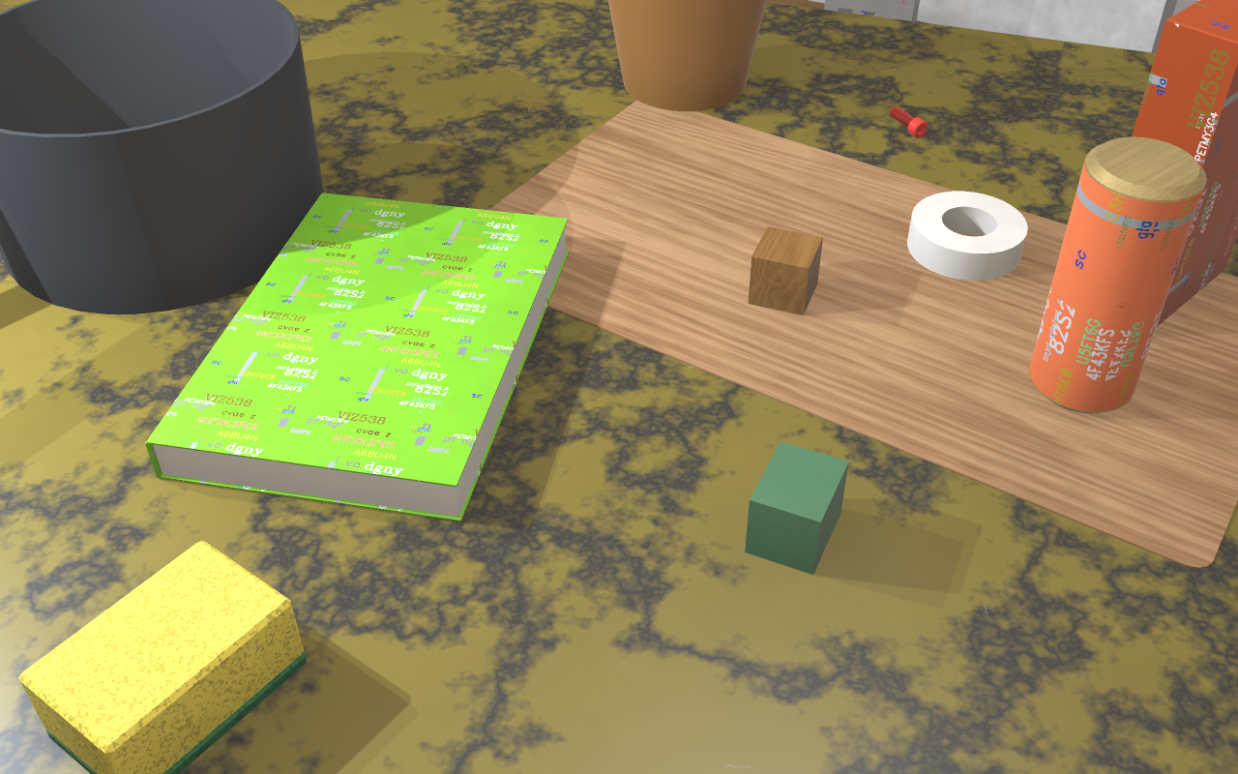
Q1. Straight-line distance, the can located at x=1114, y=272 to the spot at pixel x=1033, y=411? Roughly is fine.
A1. 0.09 meters

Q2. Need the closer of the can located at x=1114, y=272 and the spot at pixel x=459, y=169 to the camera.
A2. the can located at x=1114, y=272

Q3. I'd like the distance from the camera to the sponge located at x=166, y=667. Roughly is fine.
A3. 0.48 meters

